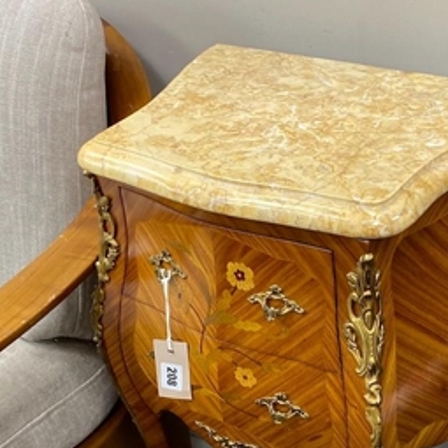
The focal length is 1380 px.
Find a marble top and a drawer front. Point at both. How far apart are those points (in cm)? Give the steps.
Marble top: pixel (315, 139), depth ≈ 148.7 cm
Drawer front: pixel (239, 392), depth ≈ 155.3 cm
Offset across the image ≈ 28.5 cm
Depth offset = 155.3 - 148.7 = 6.6 cm
Total distance = sqrt(offset across the image^2 + depth offset^2) = sqrt(28.5^2 + 6.6^2) = 29.3 cm
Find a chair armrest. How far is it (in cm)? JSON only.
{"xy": [43, 281], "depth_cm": 167.5}
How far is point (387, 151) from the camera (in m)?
1.452
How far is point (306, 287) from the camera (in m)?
1.451
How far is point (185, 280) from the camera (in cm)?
152.3
